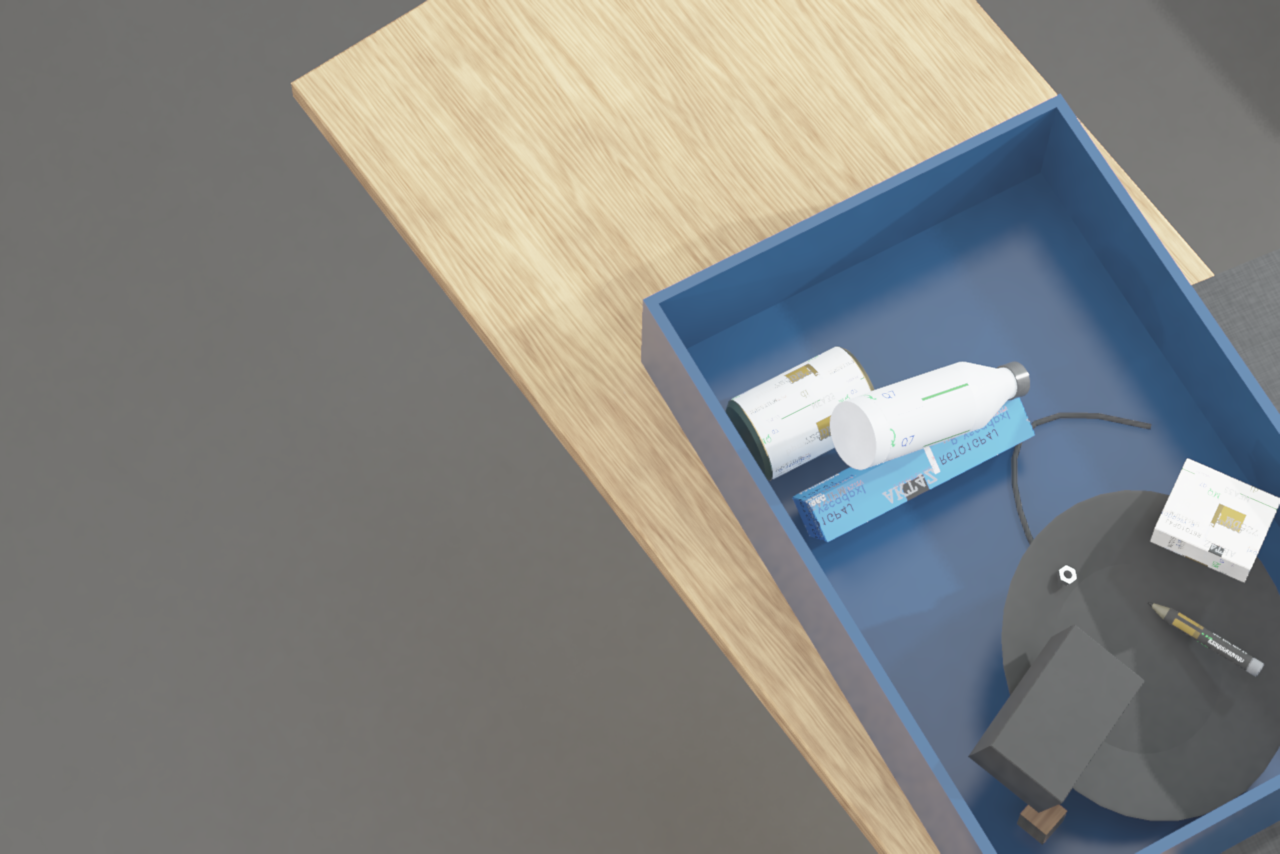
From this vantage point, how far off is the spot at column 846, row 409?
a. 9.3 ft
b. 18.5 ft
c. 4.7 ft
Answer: a
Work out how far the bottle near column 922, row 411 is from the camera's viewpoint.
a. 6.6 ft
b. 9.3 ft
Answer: b
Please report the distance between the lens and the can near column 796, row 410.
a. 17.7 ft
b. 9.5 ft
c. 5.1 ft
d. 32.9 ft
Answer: b
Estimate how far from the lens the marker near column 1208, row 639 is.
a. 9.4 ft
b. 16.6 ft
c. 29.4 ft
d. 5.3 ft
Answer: a
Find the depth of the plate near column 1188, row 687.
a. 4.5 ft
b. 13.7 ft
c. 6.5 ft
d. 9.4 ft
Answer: d
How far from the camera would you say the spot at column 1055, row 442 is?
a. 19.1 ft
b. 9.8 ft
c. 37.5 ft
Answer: b
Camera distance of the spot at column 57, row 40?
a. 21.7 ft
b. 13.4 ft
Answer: b
